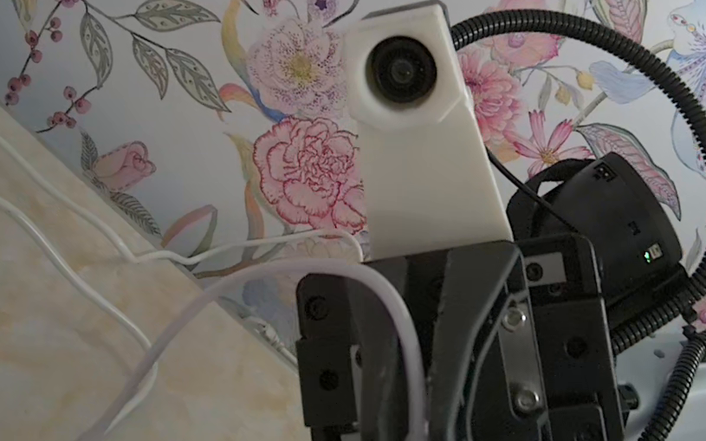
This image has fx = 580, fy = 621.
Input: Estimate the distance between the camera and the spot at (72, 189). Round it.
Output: 61 centimetres.
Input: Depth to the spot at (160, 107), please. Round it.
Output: 69 centimetres.
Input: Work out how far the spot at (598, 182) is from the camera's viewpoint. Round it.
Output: 25 centimetres.
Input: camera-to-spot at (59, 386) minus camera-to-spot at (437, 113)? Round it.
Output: 29 centimetres.
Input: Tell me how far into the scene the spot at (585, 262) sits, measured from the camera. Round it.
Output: 18 centimetres.
